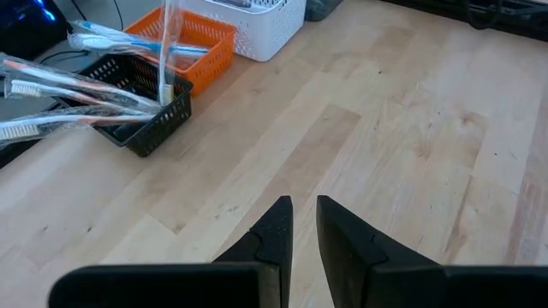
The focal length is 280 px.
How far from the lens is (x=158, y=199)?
312mm

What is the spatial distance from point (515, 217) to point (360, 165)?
0.16m

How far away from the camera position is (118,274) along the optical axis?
0.04 metres

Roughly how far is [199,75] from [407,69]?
0.30 metres

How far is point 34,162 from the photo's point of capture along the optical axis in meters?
0.35

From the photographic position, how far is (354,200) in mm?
299

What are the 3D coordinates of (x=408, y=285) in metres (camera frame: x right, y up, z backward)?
(0.022, -0.021, -0.045)

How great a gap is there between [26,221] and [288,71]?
1.236ft

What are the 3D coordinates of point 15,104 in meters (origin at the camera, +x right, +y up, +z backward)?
(-0.342, 0.068, -0.361)

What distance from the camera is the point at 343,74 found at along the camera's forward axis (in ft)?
1.34

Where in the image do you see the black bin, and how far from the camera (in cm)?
(146, 121), 33.6 cm

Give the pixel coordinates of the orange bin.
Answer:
(190, 41)

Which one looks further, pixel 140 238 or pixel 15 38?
pixel 15 38

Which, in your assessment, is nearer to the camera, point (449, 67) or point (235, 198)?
point (235, 198)

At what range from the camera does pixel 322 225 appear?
93 millimetres

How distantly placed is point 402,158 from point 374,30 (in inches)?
10.18

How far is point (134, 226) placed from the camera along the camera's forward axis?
11.66 inches

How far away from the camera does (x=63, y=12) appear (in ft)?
7.21

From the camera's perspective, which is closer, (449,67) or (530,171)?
(530,171)
